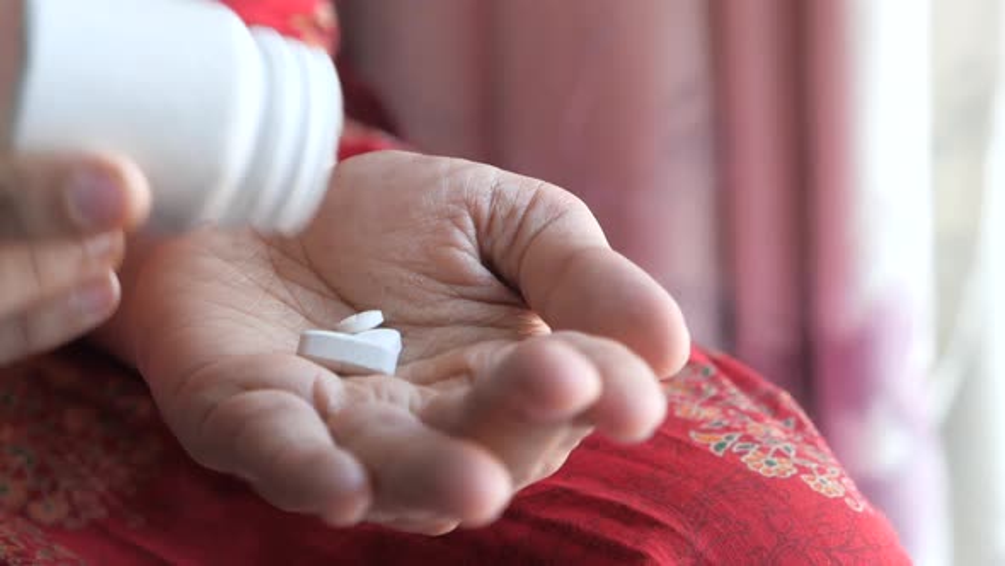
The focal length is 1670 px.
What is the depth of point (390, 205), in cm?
33.7
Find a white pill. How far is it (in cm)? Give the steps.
Position in the image: (353, 352)
Edges: (297, 348), (399, 353)
Size in the image = sqrt((399 - 297)^2 + (353 - 348)^2) = 102 px
True size: about 1.8 cm
Depth = focal length * true size / size in the image = 1670 * 1.8 / 102 = 29.5 cm
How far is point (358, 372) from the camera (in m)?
0.291
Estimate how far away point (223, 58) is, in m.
0.258
